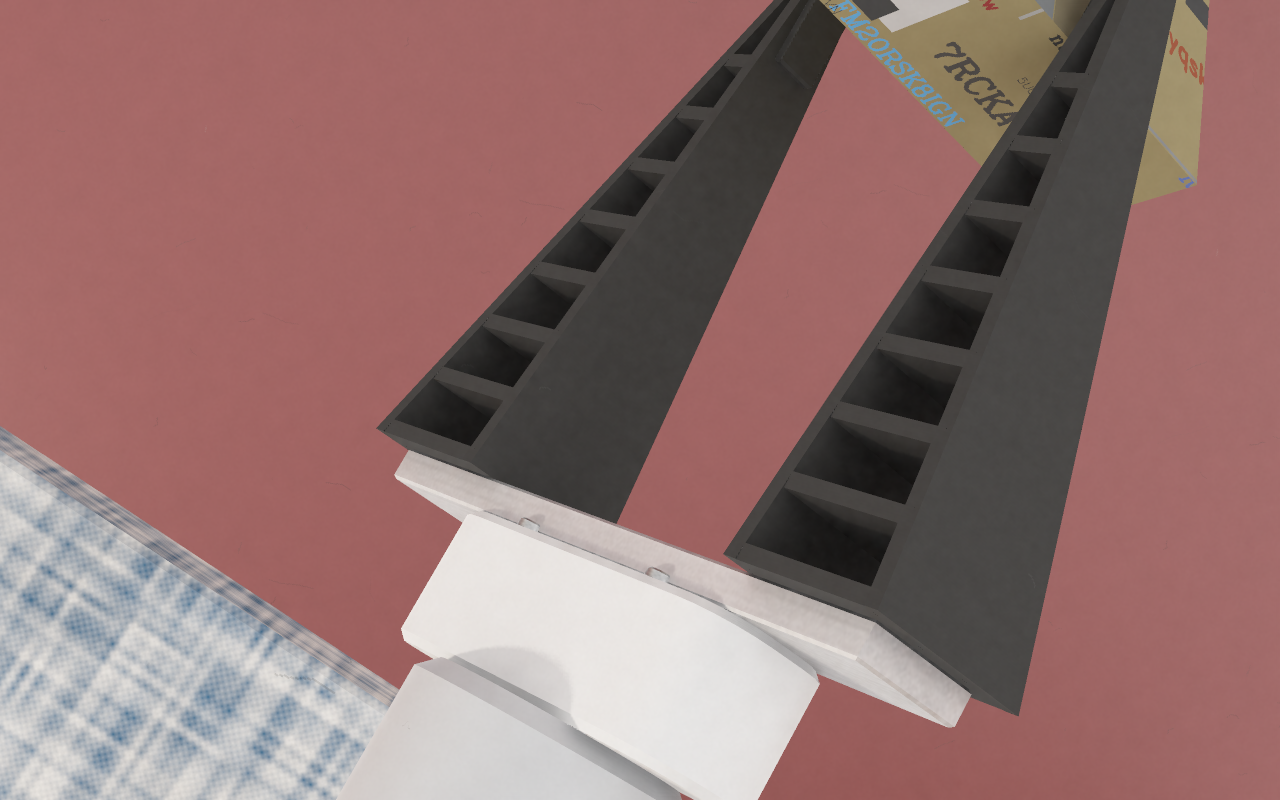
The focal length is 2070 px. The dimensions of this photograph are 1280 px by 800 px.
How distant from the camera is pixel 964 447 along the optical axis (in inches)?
10.81

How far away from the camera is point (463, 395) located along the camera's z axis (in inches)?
14.23

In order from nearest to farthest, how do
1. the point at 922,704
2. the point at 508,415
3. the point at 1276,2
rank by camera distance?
the point at 922,704, the point at 508,415, the point at 1276,2

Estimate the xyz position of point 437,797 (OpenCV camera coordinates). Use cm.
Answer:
(-2.9, 5.6, 29.2)

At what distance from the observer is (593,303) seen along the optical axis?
0.348 meters

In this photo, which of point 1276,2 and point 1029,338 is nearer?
point 1029,338

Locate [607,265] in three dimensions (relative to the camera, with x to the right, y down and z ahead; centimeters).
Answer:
(-0.5, -2.3, 34.9)

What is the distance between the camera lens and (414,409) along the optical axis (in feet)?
1.189

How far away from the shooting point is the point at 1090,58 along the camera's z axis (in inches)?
12.17

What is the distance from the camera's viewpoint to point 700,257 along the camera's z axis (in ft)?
1.180

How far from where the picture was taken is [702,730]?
11.21 inches

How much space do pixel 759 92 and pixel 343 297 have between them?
83.3cm

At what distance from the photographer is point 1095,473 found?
1.173 meters

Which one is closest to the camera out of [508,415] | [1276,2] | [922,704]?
[922,704]

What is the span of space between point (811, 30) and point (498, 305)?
0.073 metres

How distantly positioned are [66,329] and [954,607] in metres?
0.975

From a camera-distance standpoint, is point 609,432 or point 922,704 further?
point 609,432

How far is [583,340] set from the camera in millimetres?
348

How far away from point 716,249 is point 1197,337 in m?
0.866

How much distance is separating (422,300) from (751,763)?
0.899m

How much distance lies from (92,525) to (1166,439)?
799 millimetres

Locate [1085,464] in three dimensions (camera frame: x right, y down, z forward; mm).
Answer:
(253, 37, 1173)
